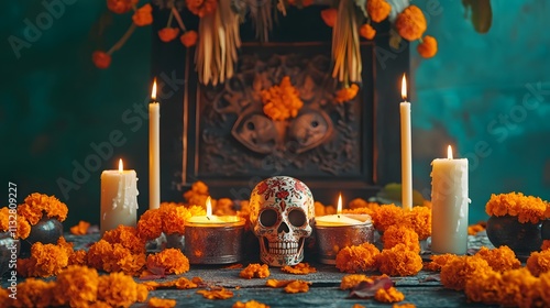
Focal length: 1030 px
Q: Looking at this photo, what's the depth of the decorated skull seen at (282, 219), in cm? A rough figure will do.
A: It's about 147 centimeters away.
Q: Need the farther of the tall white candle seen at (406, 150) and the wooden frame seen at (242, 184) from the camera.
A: The wooden frame.
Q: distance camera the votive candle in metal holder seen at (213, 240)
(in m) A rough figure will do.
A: Its depth is about 1.49 meters.
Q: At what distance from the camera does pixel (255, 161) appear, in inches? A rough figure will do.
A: It's about 82 inches away.
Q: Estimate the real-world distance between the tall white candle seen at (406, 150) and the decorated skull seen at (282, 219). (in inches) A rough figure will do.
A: ~11 inches
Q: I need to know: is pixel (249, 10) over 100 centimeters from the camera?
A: Yes.
